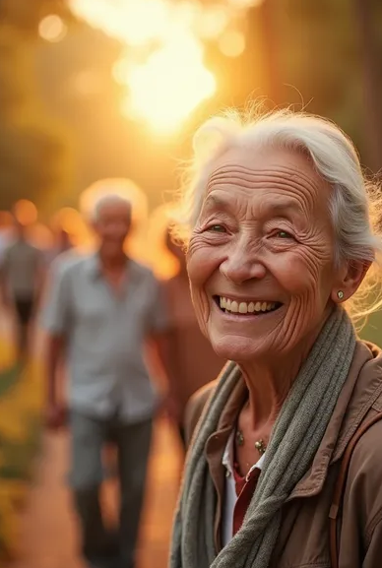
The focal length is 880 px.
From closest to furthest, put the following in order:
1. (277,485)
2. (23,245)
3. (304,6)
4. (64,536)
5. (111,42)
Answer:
(277,485) < (64,536) < (23,245) < (111,42) < (304,6)

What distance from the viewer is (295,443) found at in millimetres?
1971

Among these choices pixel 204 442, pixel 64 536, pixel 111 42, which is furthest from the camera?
pixel 111 42

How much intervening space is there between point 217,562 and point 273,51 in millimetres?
11762

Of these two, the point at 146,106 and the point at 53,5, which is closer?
the point at 146,106

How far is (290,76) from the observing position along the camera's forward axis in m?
25.4

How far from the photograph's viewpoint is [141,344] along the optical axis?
16.6 ft

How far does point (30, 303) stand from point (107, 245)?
23.4 feet

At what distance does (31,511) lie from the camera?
657 centimetres

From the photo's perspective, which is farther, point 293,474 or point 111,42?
point 111,42

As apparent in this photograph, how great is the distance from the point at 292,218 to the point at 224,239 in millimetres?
179

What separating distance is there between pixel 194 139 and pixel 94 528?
3.15 meters

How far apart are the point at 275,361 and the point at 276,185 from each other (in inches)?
16.8

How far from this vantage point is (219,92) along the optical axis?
17.8m

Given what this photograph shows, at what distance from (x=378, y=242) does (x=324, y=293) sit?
19 centimetres

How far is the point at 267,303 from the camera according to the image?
6.71 ft

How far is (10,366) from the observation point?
12124 mm

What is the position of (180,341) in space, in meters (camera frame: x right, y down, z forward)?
(-0.06, 0.33, 5.13)

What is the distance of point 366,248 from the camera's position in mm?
2104

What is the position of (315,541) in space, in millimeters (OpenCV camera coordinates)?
(264, 546, 1847)

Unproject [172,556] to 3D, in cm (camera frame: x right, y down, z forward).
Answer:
(-5, 71, 227)

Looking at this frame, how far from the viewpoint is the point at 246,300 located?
2.04m

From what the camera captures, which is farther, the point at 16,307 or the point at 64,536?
the point at 16,307
